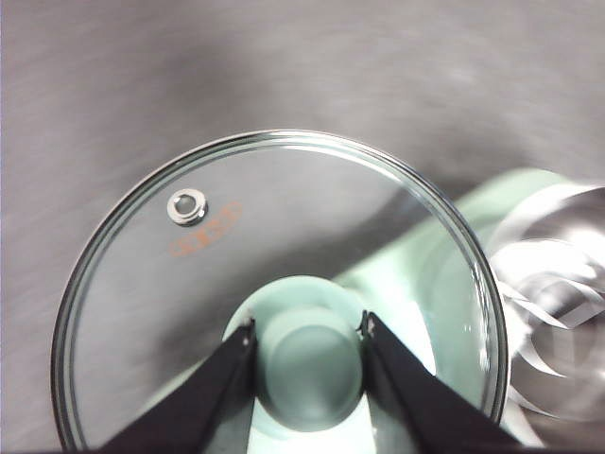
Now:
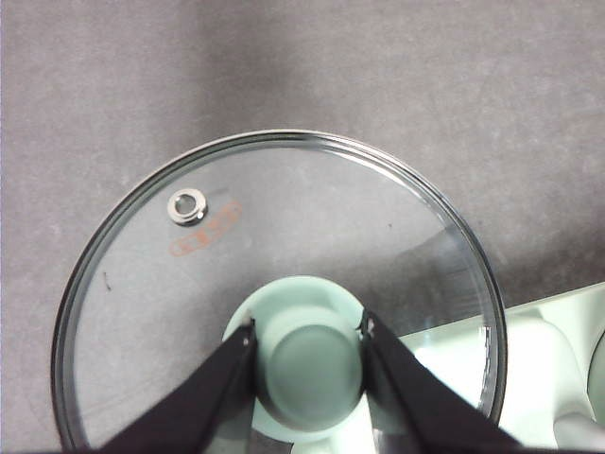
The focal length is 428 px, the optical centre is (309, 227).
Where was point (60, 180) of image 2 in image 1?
out of view
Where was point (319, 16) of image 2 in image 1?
[84, 41]
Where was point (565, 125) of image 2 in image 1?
[365, 77]
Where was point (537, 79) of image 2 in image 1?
[326, 40]
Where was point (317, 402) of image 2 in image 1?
moved
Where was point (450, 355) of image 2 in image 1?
hidden
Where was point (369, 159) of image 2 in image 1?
moved
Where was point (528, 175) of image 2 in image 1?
hidden
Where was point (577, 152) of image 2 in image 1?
[383, 102]
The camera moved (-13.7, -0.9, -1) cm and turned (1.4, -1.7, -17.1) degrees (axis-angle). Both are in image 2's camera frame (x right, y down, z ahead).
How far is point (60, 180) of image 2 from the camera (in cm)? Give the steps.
Same point in image 1: out of view, so can't triangulate
Estimated depth: about 34.3 cm
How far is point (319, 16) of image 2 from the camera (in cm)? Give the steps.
Same point in image 1: (84, 41)
Lens distortion: small
Corrected for the turn = (84, 41) rotated by (-1.4, 1.7, 17.1) degrees = (163, 1)
Shift in x = 163 - 319 = -156 px
Pixels from centre = 163 - 309 = -146 px
Depth = (focal length * move right - pixels from centre * move ahead) / shift = (428 * (-13.7) - (-146) * (-1)) / (-156) = (-5863.6 - 146) / (-156) = -6009.6 / (-156) = 38.5 cm
